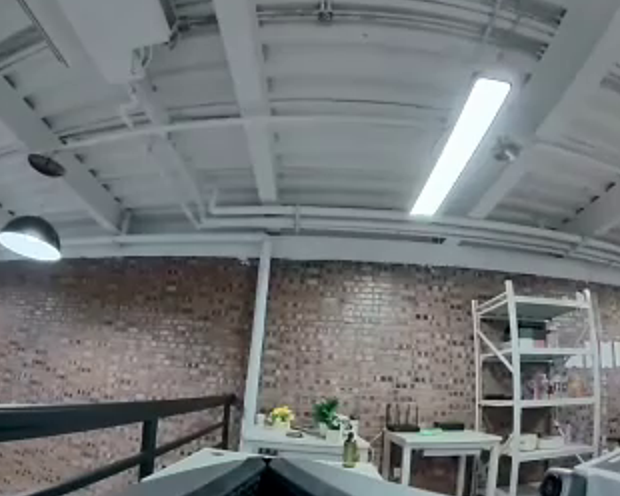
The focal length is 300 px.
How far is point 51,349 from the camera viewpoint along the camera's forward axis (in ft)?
8.130

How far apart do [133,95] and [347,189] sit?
6.947 ft

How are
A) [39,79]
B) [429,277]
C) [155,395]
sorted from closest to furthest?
[39,79], [155,395], [429,277]

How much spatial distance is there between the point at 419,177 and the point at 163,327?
291.9cm

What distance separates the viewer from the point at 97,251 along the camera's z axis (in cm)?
306.0

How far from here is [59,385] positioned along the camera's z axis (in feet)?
7.532

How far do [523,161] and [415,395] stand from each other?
7.171 ft

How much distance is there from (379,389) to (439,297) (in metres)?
1.098

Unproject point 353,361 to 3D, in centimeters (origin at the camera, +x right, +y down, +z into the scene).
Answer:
(40.4, 98.8, 257.4)

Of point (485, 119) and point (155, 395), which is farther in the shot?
point (155, 395)

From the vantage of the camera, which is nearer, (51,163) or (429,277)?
(51,163)

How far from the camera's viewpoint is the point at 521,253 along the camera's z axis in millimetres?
3204

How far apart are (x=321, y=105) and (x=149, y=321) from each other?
2.513m

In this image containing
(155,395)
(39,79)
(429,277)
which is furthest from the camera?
(429,277)

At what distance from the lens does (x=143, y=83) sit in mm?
1888

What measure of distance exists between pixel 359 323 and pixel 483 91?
2024 millimetres

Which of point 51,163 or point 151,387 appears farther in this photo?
point 151,387

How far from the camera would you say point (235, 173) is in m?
2.945

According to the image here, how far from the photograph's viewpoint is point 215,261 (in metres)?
3.072

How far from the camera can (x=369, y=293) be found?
2.911 meters

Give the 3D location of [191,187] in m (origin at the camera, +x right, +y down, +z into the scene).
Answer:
(-1.093, -0.607, 2.749)

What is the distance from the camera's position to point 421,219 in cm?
310.7

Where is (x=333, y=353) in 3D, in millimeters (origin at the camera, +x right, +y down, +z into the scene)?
(223, 927, 2603)
